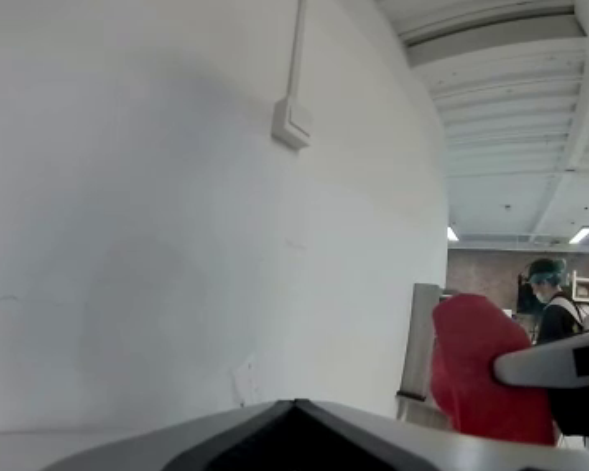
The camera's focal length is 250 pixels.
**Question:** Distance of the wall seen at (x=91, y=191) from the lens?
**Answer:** Approx. 27.4 centimeters

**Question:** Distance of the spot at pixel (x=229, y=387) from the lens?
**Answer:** Approx. 39.1 centimeters

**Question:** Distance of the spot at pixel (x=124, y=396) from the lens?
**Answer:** Approx. 26.2 centimeters

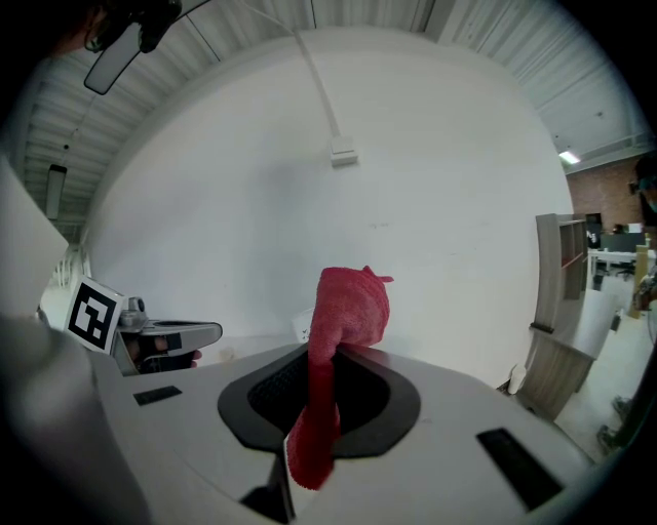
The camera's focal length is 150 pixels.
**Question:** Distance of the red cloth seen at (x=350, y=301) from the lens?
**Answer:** Approx. 10.5 centimeters

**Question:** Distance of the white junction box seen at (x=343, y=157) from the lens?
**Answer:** Approx. 40.7 centimeters

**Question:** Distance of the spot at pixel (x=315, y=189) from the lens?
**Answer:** Approx. 46.1 centimeters

